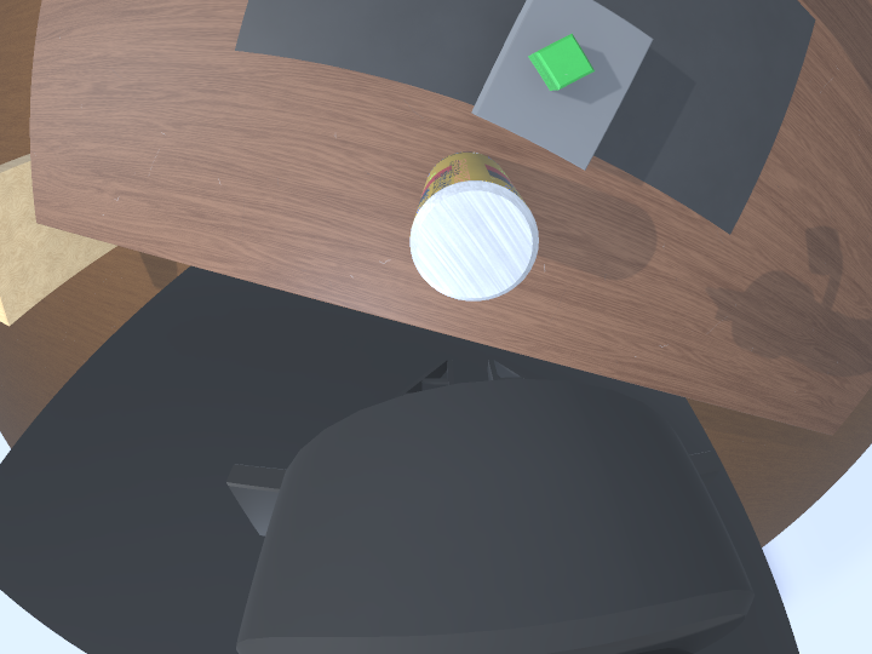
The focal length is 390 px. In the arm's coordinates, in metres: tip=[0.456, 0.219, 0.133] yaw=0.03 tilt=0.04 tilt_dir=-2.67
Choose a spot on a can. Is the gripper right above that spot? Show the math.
Can: at (472, 229)
Where the gripper would land: (464, 255)
Gap right in the picture ≈ 0.004 m
Gap up in the picture ≈ 0.015 m
Picture right, in the arm's axes = (cos(yaw), sin(yaw)) = (cos(0.03), sin(0.03)) = (1.000, 0.030)
Picture up, in the arm's axes = (-sin(yaw), cos(yaw)) = (-0.030, 1.000)
Move = gap right × picture right + gap up × picture up = 0.004 × (1.000, 0.030) + 0.015 × (-0.030, 1.000) = (0.004, 0.015) m
Goal = tip + move = (0.456, 0.219) + (0.004, 0.015) = (0.460, 0.234) m
Length of the move = √(0.004² + 0.015²) = 0.016 m
Lined up (within 0.02 m)? 0.016 < 0.02, so yes
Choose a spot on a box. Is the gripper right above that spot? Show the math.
Box: at (572, 107)
Where the gripper would land: (464, 255)
Gap right in the picture ≈ 0.065 m
Gap up in the picture ≈ 0.078 m
Picture right, in the arm's axes = (cos(yaw), sin(yaw)) = (cos(0.03), sin(0.03)) = (1.000, 0.030)
Picture up, in the arm's axes = (-sin(yaw), cos(yaw)) = (-0.030, 1.000)
Move = gap right × picture right + gap up × picture up = 0.065 × (1.000, 0.030) + 0.078 × (-0.030, 1.000) = (0.063, 0.080) m
Goal = tip + move = (0.456, 0.219) + (0.063, 0.080) = (0.519, 0.299) m
Length of the move = √(0.063² + 0.080²) = 0.102 m
Lined up (within 0.02 m)? 0.102 ≥ 0.02, so no
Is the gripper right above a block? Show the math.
Block: at (561, 63)
Where the gripper would land: (464, 255)
Gap right in the picture ≈ 0.051 m
Gap up in the picture ≈ 0.102 m
Picture right, in the arm's axes = (cos(yaw), sin(yaw)) = (cos(0.03), sin(0.03)) = (1.000, 0.030)
Picture up, in the arm's axes = (-sin(yaw), cos(yaw)) = (-0.030, 1.000)
Move = gap right × picture right + gap up × picture up = 0.051 × (1.000, 0.030) + 0.102 × (-0.030, 1.000) = (0.048, 0.104) m
Goal = tip + move = (0.456, 0.219) + (0.048, 0.104) = (0.504, 0.323) m
Length of the move = √(0.048² + 0.104²) = 0.115 m
Lined up (within 0.02 m)? 0.115 ≥ 0.02, so no
